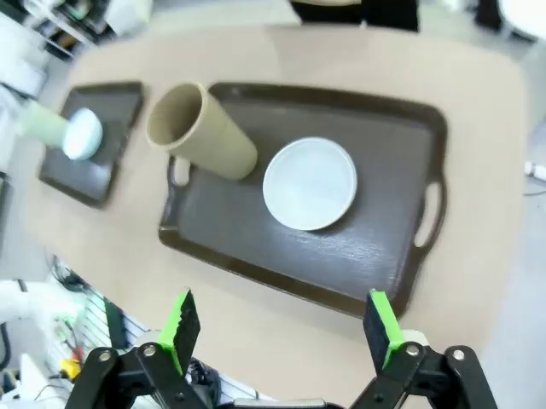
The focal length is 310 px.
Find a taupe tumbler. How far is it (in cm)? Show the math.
Position in the image: (218, 151)
Opposite edges: (191, 163), (219, 104)
Span in the image = sqrt((219 - 191)**2 + (163 - 104)**2) = 65 px
True span ~ 7.8 cm
Distance = focal length * true span / span in the image = 310 * 7.8 / 65 = 37.2 cm
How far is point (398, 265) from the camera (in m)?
0.364
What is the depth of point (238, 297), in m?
0.439
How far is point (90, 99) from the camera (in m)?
0.686
